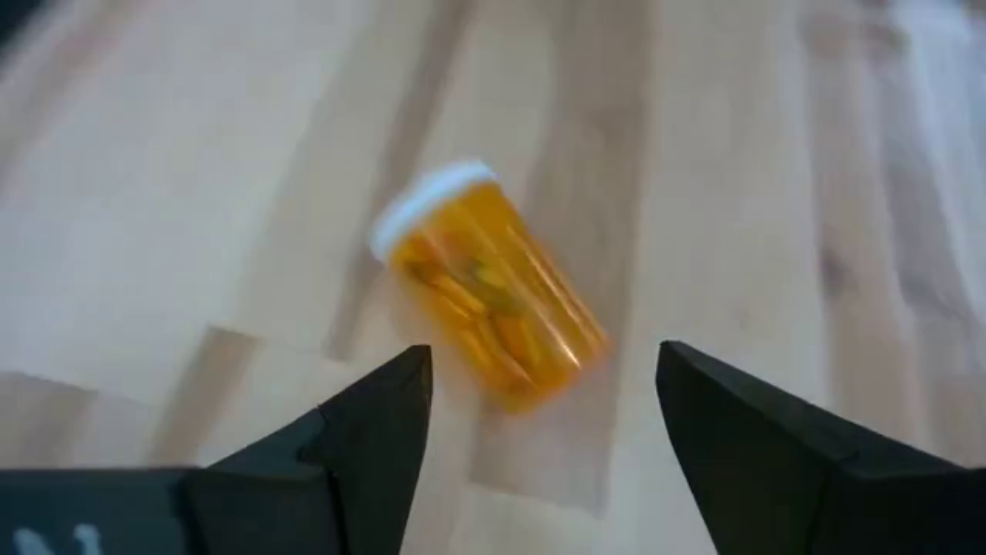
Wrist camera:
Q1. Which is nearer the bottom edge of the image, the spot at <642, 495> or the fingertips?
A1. The spot at <642, 495> is closer to the bottom edge than the fingertips.

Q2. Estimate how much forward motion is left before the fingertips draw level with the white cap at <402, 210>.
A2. The remaining forward travel before the fingers are even with the white cap at <402, 210> is 59 millimetres.

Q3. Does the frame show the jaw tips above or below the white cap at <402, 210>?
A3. The jaw tips appear below the white cap at <402, 210> in the frame.

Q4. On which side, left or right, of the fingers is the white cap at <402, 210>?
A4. The side of the gripper that the white cap at <402, 210> is on is the left.

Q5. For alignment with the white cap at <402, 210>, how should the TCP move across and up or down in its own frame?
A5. To line the gripper up with the white cap at <402, 210> in its own frame, it should move 41 millimetres to the left and 21 millimetres up.

